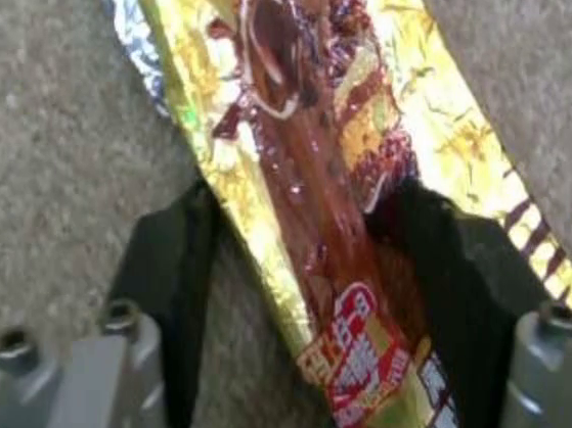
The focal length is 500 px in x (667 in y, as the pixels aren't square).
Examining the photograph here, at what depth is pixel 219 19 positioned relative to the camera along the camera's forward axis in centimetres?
11.9

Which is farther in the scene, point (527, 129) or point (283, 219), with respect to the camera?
point (527, 129)

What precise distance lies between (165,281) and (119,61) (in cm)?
6.3

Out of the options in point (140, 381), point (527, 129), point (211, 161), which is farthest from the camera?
point (527, 129)

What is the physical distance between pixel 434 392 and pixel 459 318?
2.6cm

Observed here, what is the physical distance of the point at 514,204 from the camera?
128 millimetres

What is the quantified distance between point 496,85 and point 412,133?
39 mm

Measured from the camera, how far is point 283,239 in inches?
4.57

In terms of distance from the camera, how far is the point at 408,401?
0.116 metres

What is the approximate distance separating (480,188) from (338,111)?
0.039 m

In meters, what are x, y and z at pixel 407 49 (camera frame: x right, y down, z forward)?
(0.031, -0.032, 0.130)

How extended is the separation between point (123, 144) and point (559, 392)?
10.3 centimetres

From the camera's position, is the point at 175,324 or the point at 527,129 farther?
the point at 527,129

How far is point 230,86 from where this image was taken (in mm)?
116

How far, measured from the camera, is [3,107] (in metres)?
0.123

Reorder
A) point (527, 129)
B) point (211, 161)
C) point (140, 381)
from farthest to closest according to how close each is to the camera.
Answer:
point (527, 129) > point (211, 161) > point (140, 381)

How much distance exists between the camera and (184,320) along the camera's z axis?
86 millimetres

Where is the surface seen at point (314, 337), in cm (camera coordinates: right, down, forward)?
(0.7, 2.1, 11.4)

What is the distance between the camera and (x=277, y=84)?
0.120 m

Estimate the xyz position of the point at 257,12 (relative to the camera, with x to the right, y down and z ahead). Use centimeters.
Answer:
(-0.7, -3.7, 12.1)

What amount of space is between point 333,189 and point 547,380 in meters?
0.057

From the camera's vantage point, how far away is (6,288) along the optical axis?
0.114 metres

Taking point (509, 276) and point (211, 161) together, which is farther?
point (211, 161)
